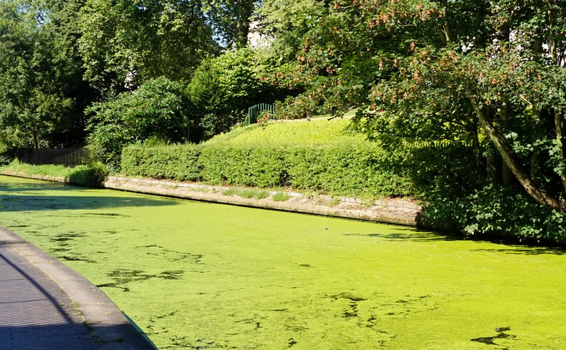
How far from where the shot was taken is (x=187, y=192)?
1127 inches

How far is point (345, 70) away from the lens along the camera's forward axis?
14.2m

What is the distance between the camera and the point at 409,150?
16796 mm

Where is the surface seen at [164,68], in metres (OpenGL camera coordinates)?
(-5.92, 5.37, -41.47)

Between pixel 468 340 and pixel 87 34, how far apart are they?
37536mm

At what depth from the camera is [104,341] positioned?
596cm

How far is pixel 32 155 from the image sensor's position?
54.2m

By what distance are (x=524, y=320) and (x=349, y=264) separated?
395cm

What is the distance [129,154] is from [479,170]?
2217 centimetres

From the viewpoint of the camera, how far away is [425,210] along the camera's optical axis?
628 inches

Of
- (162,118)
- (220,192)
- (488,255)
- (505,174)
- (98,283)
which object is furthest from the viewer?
(162,118)

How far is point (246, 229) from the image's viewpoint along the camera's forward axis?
16.7 meters

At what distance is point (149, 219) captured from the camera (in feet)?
62.6

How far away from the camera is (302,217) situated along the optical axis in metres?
19.9

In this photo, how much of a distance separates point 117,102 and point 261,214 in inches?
705

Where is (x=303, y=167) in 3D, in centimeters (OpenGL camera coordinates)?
(55, 21, -2225)

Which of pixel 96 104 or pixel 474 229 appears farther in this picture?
pixel 96 104

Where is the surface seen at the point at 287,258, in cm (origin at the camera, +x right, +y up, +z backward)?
(7, -117, -1208)

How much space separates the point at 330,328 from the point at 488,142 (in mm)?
8641

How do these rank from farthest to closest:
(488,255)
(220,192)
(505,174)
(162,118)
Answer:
(162,118) → (220,192) → (505,174) → (488,255)

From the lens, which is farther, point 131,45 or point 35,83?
point 35,83

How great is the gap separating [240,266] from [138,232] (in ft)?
16.9

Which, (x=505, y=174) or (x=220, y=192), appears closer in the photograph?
(x=505, y=174)
